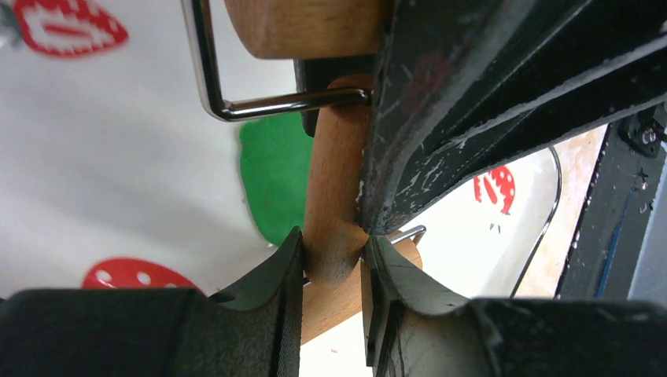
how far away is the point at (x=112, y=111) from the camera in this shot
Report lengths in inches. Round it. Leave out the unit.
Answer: 6
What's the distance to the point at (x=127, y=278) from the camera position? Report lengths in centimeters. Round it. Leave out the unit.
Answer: 16
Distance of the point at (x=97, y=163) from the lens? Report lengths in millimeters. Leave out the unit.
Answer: 154
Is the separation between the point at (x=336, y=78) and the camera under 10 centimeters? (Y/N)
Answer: Y
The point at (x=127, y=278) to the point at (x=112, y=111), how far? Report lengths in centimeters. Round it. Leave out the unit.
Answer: 8
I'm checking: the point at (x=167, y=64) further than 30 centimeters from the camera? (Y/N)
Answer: N
